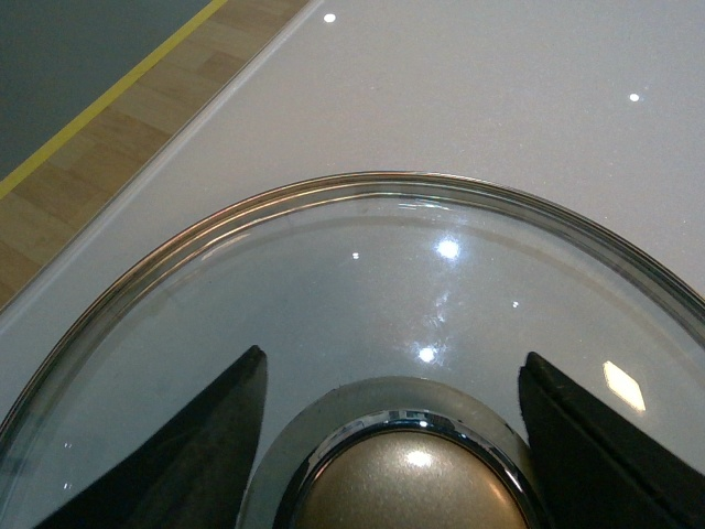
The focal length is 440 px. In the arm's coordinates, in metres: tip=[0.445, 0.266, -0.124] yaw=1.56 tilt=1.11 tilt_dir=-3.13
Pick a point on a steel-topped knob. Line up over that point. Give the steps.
Steel-topped knob: at (408, 485)
Where the gripper would land: (382, 418)
Offset right in the picture ≈ 0.001 m
Offset up in the picture ≈ -0.029 m
Picture right, in the arm's axes = (cos(yaw), sin(yaw)) = (cos(1.56), sin(1.56)) = (0.011, 1.000)
Picture up, in the arm's axes = (-sin(yaw), cos(yaw)) = (-1.000, 0.011)
Move = offset right × picture right + offset up × picture up = 0.001 × (0.011, 1.000) + (-0.029) × (-1.000, 0.011) = (0.029, 0.001) m
New position = tip + move = (0.445, 0.266) + (0.029, 0.001) = (0.474, 0.267) m
Length of the move = √(0.029² + 0.001²) = 0.029 m
Lined up to begin with (within 0.02 m)? 0.029 ≥ 0.02, so no
